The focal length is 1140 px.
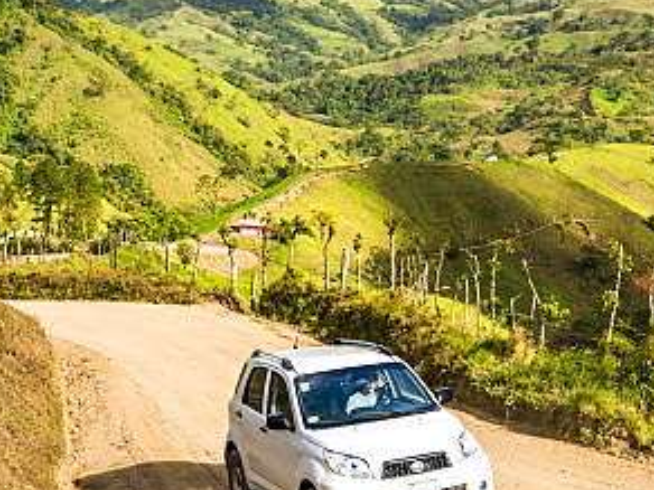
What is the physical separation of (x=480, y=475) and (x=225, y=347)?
2135 cm

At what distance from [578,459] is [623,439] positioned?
1058 millimetres

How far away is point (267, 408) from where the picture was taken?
15.0 m

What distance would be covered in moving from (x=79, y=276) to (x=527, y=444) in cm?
3792

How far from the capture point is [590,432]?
18.8m

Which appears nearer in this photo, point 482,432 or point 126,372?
point 482,432

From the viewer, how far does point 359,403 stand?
1421cm

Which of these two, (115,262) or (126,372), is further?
(115,262)

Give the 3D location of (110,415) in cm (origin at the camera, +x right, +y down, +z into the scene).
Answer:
(-394, 325, 2367)

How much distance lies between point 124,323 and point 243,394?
24.9m

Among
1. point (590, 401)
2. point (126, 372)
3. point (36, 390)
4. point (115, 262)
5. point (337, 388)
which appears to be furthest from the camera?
point (115, 262)

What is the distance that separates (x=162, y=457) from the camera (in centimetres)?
1957

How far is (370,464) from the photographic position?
12.9 metres

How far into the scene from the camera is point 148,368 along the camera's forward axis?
29.9 m

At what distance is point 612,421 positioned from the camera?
1864cm

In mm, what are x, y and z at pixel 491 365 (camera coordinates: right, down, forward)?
(3515, 2555, 23959)

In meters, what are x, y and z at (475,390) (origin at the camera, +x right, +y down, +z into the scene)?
(3.13, 3.01, 23.56)

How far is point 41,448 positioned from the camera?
19091 millimetres

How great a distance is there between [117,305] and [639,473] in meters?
33.8

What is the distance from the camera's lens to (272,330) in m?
39.0

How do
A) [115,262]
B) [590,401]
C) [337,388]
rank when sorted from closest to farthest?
[337,388], [590,401], [115,262]

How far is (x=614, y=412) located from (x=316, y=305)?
67.3 ft

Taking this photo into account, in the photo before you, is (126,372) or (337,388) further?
(126,372)
